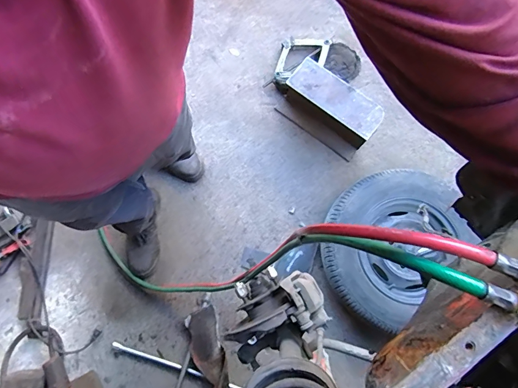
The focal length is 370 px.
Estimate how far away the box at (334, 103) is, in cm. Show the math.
Edge pixels: (291, 73), (374, 133)
Real size: about 36.1 cm
Apparent size = sqrt((374 - 291)^2 + (133 - 73)^2) = 102 px
Distance = focal length * real size / apparent size = 370 * 36.1 / 102 = 131.0 cm
